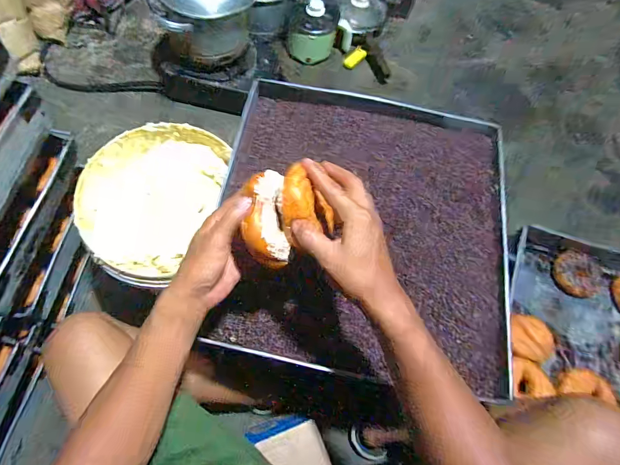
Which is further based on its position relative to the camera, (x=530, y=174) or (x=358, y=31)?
(x=530, y=174)

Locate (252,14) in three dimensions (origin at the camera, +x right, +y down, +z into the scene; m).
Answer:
(-0.188, -0.702, 1.139)

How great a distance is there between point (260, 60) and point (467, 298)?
3.317ft

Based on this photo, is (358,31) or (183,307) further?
(358,31)

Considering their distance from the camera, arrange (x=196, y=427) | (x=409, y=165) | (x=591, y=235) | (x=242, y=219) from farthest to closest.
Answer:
1. (x=591, y=235)
2. (x=409, y=165)
3. (x=196, y=427)
4. (x=242, y=219)

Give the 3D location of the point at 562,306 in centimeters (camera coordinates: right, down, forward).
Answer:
(53.3, 16.0, 83.3)

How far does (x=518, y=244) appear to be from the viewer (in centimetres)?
82.7

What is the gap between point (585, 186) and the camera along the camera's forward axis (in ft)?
4.330

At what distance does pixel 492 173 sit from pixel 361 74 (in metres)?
0.890

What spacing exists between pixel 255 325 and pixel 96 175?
0.420 metres

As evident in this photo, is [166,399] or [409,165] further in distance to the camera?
[409,165]

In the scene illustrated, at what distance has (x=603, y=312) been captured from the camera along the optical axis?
0.818 m

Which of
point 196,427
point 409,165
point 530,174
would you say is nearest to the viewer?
point 196,427

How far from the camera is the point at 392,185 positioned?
0.633 metres

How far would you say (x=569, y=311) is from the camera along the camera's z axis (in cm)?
82.5

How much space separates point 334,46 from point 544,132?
866 millimetres

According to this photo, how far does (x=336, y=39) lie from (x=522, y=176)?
2.982 ft

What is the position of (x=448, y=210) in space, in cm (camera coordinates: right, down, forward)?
(22.4, -3.6, 62.1)

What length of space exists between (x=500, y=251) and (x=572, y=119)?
1108 millimetres

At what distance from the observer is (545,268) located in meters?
0.855

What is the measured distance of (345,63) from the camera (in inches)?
52.45

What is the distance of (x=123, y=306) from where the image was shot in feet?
1.927

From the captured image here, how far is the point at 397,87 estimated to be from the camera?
1.441 metres
